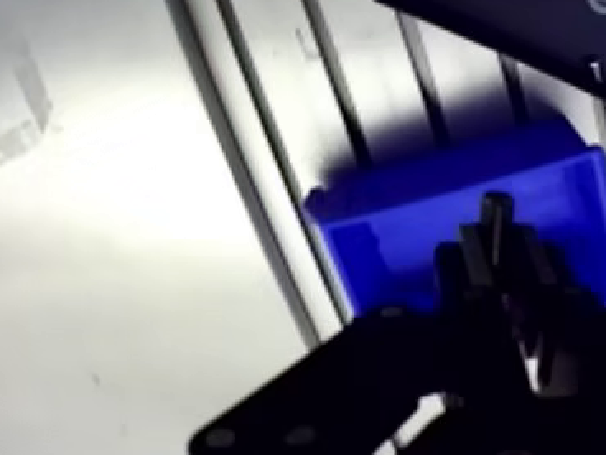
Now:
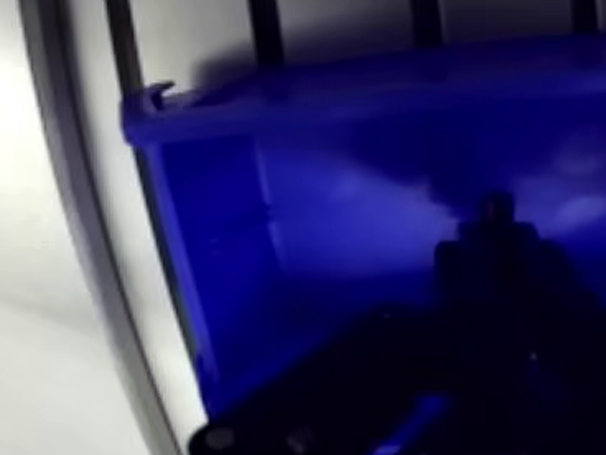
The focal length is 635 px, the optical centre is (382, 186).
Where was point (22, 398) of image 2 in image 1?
[234, 366]
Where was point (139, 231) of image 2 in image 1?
[303, 257]
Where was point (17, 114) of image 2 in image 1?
[228, 208]
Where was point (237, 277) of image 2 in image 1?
[365, 273]
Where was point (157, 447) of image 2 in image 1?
hidden
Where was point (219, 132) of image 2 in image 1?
[362, 219]
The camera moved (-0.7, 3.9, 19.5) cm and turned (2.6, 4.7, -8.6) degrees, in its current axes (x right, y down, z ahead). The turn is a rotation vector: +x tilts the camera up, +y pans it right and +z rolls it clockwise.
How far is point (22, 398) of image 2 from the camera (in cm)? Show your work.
In image 1: (234, 366)
Lens distortion: too large to triangulate
Depth ≈ 23.4 cm
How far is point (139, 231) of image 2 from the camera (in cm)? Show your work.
In image 1: (303, 257)
Lens distortion: too large to triangulate
Depth ≈ 21.8 cm
